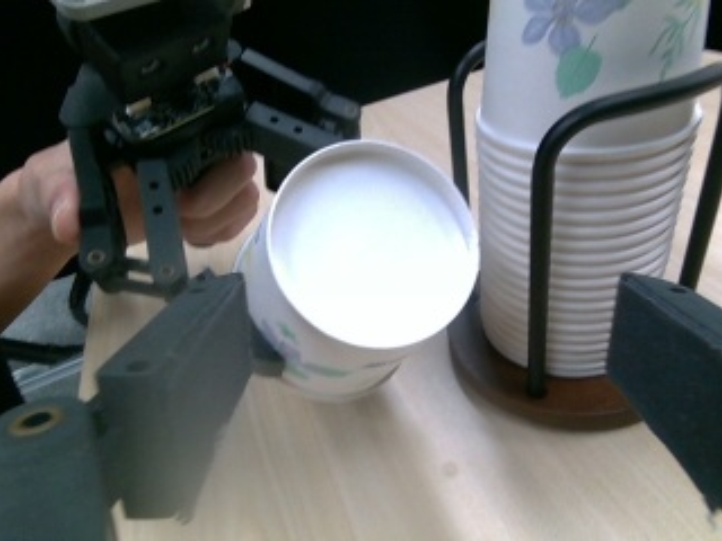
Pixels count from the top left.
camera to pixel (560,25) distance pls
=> 13.3 cm
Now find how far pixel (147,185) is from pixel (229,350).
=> 10.9 cm
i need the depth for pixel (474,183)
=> 34.7 cm
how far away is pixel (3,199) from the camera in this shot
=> 24.9 cm
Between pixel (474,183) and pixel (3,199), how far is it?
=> 27.7 cm
